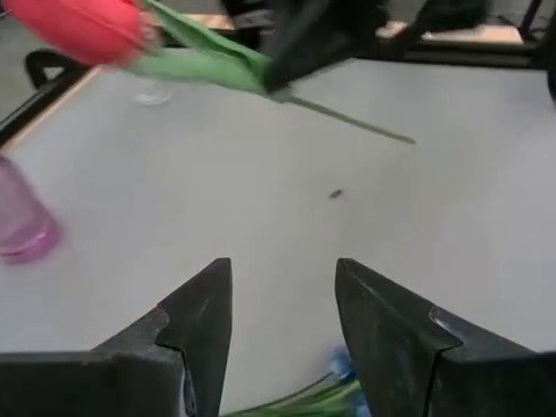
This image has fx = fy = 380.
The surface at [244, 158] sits 47 centimeters from the camera.
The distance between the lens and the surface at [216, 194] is 43 centimeters.
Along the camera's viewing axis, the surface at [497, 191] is 43 centimeters out.
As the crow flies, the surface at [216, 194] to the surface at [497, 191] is 31 centimeters.
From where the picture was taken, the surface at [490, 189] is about 43 centimeters away.
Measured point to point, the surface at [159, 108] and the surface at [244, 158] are 18 centimeters apart.
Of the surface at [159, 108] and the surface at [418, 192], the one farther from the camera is the surface at [159, 108].
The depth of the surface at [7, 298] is 33 centimeters.
